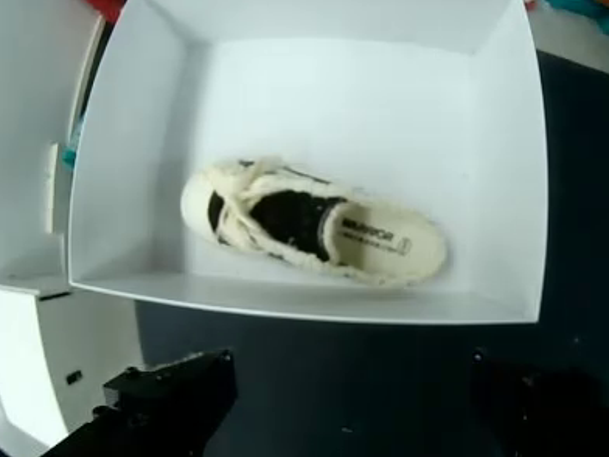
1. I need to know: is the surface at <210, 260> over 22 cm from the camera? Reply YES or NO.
YES
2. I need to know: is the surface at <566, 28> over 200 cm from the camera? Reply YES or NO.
NO
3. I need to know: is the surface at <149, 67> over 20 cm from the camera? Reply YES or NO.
YES
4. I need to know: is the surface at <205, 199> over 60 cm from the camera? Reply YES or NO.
NO
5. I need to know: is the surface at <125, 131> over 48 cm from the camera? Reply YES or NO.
NO
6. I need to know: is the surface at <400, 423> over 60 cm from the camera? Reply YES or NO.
NO
